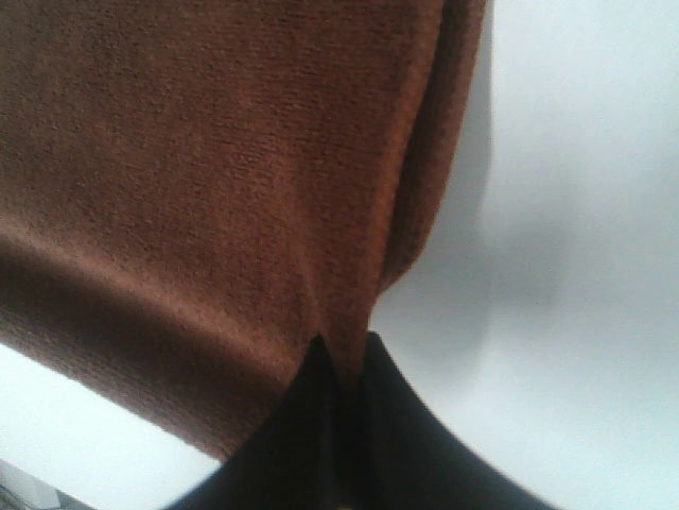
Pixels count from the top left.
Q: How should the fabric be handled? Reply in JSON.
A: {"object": "fabric", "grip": "pinch a fold firmly", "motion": "lift slowly", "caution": "avoid snagging or stretching it"}
Q: Work out how far the cloth at (212, 192) is from the camera's viewpoint.
A: Approximately 153 millimetres
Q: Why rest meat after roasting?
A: Resting lets the juices settle back through the meat, so less runs out when it is carved.
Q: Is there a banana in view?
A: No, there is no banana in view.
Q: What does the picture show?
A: A close-up shows a reddish-brown piece of fabric at the tips of a dark gripper, against a pale surface.
Q: Find the distance between pixel (76, 62) and the camera.
A: Approximately 164 millimetres
